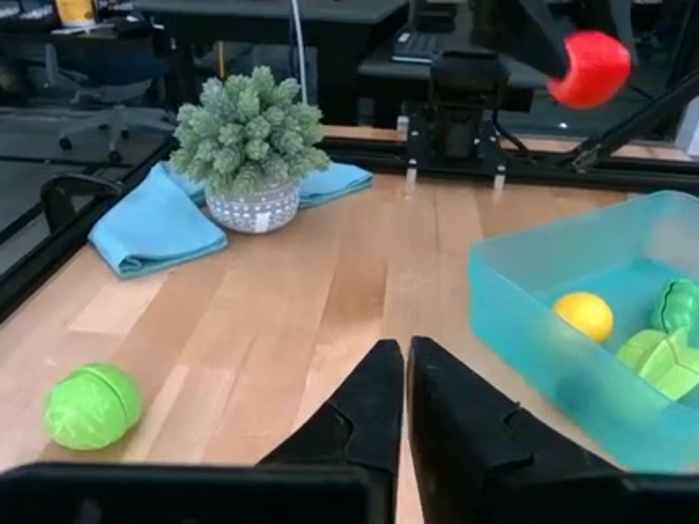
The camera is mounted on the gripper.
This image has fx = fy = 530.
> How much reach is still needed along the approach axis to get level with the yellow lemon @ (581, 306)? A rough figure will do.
25cm.
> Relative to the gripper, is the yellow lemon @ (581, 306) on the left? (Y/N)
N.
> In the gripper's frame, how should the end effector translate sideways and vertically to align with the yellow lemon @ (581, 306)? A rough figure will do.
Right 15cm, down 10cm.
